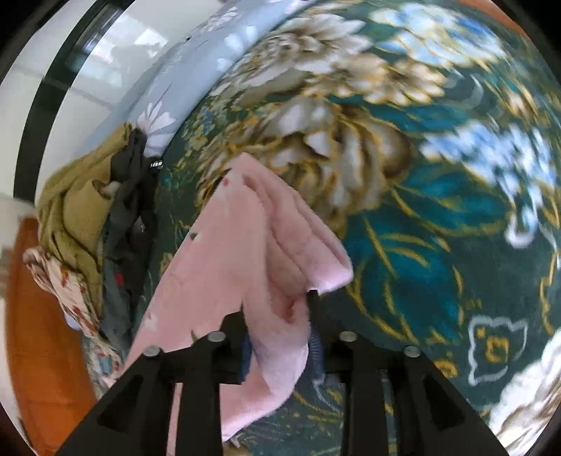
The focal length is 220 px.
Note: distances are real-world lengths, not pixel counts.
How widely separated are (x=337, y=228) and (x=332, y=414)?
14.0 cm

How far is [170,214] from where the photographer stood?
0.936ft

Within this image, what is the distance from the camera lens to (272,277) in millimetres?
124

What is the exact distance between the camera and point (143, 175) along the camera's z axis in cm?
31.6

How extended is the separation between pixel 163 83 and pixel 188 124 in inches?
7.74

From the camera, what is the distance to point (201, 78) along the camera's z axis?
0.937 ft

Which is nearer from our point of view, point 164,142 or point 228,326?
point 228,326

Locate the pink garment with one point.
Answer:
(245, 253)

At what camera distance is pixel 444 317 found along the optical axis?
0.097m

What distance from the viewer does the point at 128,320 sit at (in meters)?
0.303

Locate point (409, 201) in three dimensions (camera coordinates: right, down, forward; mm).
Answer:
(86, -26, 124)

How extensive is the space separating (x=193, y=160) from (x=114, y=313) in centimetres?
30.6

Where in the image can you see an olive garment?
(74, 203)

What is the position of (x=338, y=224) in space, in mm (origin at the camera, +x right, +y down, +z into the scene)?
(42, -12, 149)

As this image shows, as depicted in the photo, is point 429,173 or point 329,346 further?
point 429,173

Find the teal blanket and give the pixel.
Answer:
(438,210)

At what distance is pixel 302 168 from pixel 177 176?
216mm

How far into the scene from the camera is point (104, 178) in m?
0.257

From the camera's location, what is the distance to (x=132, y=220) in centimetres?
26.8

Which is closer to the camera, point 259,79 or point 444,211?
point 444,211
